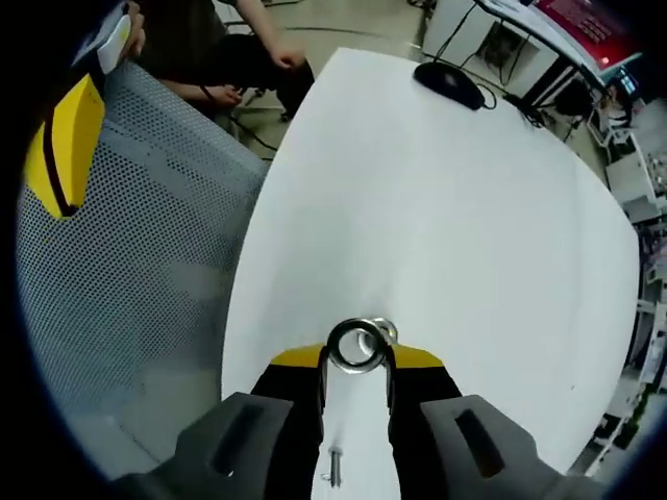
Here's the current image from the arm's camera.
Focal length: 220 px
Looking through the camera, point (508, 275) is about 0.211 meters away.
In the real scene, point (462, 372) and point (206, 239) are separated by 0.314 meters, point to point.
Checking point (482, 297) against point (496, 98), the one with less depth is point (482, 297).
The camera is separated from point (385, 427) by 0.185 meters.
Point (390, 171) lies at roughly 0.222 meters from the camera.
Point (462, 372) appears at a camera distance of 0.196 meters.
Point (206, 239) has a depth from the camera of 0.197 meters.
